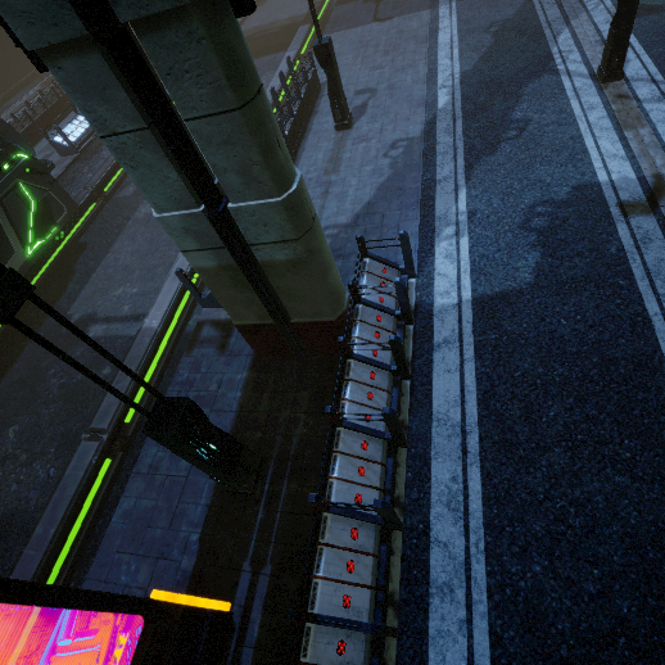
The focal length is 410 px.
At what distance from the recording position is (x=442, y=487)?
19.9 ft

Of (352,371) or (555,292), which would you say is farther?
(555,292)

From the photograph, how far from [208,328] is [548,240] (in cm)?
751

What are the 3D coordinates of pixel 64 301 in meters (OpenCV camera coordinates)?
(-8.68, -1.04, 13.59)

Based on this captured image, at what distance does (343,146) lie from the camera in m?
12.5

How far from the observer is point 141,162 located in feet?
16.3

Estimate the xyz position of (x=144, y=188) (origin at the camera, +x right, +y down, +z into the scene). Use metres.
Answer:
(-2.41, -1.86, 5.30)

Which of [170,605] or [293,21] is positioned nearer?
[170,605]

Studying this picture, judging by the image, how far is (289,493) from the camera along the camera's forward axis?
6655 mm

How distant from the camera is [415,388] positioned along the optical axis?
7.10 metres

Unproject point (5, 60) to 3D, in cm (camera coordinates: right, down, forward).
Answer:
(-2332, -1944, 2952)

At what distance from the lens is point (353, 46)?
56.1 feet

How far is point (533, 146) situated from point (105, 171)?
16185 mm

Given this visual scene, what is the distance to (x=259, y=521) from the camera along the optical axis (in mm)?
6526

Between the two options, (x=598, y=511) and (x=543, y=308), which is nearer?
(x=598, y=511)

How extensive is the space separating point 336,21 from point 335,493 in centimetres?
2228

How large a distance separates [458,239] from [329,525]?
6.36 m

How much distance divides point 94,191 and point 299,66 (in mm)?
11337

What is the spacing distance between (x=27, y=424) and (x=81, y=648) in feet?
21.4

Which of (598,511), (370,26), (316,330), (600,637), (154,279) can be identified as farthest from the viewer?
(370,26)

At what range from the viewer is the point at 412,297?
8243 mm

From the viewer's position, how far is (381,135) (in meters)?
12.3

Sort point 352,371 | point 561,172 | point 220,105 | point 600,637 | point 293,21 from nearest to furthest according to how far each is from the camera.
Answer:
point 220,105 < point 600,637 < point 352,371 < point 561,172 < point 293,21
